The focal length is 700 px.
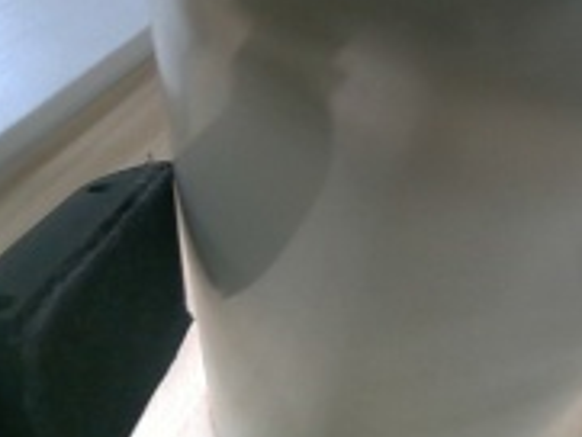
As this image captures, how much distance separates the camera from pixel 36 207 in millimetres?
210

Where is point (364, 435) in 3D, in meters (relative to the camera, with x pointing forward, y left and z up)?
(0.116, -0.012, -0.035)

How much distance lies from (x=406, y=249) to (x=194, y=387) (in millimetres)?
114

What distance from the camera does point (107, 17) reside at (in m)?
0.246

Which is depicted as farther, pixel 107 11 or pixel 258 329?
pixel 107 11

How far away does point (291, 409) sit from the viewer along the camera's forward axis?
119 mm

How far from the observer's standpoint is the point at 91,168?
219 millimetres

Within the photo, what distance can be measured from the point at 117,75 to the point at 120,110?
0.048ft

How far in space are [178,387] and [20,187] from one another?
7.8 cm

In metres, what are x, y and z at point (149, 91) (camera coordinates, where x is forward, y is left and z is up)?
(0.238, 0.046, 0.043)

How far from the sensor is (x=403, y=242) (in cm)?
7.8

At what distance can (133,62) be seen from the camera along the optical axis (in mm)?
244

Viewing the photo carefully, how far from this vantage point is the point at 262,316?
0.096 m

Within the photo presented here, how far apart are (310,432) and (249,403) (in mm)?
13

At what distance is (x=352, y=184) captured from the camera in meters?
0.075
